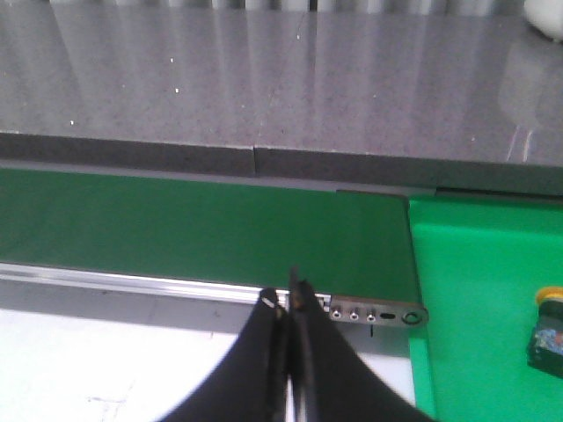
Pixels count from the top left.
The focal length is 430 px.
Input: Does the point at (419, 389) or the point at (380, 409) sit farther from the camera?
Output: the point at (419, 389)
Input: In the actual world, the point at (99, 357) is how far from the point at (419, 389) in millimetres?
Output: roughly 282 mm
Input: I want to know how far the point at (99, 357) is from the camera. I need it in millimetres.
Output: roughly 402 mm
Input: Tell me which of the point at (273, 284) and the point at (316, 385) is more distant from the lens.
Output: the point at (273, 284)
